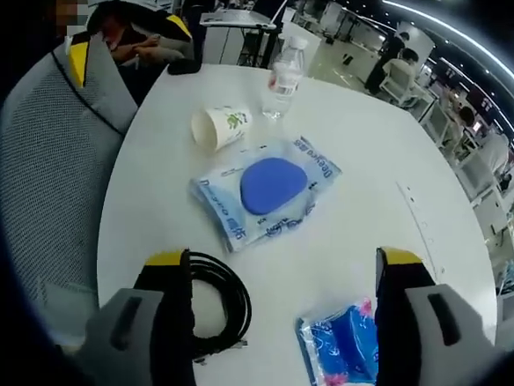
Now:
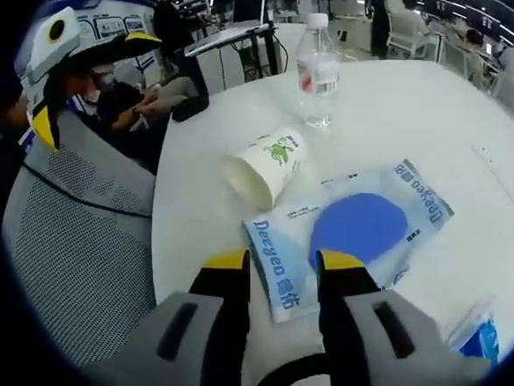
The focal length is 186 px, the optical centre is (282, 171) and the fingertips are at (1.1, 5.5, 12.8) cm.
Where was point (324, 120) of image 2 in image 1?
[276, 113]
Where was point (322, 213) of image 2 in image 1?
[249, 167]
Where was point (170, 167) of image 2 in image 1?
[152, 105]
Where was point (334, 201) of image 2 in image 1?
[256, 161]
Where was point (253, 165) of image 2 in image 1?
[214, 121]
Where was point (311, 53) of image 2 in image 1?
[282, 63]
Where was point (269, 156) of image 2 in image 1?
[225, 120]
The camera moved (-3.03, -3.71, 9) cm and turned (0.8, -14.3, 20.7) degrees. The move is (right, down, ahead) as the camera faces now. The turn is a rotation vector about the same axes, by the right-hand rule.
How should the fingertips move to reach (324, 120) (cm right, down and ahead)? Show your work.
Same point in image 1: (276, 113)
Lens distortion: too large to triangulate
Depth by eye ≈ 28.9 cm
Right of the camera ≈ 6.7 cm
Down from the camera ≈ -8.4 cm
From the fingertips = (right, down, depth) - fingertips = (6.7, -8.4, 28.9) - (1.1, 5.5, 12.8) = (5.6, -13.9, 16.1) cm
Between the fingers? no
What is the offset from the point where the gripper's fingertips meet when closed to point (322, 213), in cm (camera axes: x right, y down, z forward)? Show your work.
Same point in image 1: (249, 167)
Lens distortion: small
With the camera's turn undone = (249, 167) rotated by (-0.8, 14.3, -20.7) degrees = (296, 173)
Disparity in y = 173 - 213 = -40 px
Pixels from centre = 173 - 171 = 2 px
Depth = (focal length * move down - pixels from centre * move ahead) / disparity = (186 * (-3.71) - 2 * 9) / (-40) = (-690.06 - 18) / (-40) = -708.06 / (-40) = 17.7 cm
Right of the camera = (x - centre x) * depth / focal length = (322 - 282) * 17.7 / 186 = 3.8 cm
Down from the camera = (y - centre y) * depth / focal length = (213 - 171) * 17.7 / 186 = 4.0 cm
From the fingertips = (right, down, depth) - fingertips = (3.8, 4.0, 17.7) - (1.1, 5.5, 12.8) = (2.7, -1.5, 4.9) cm
Between the fingers? no
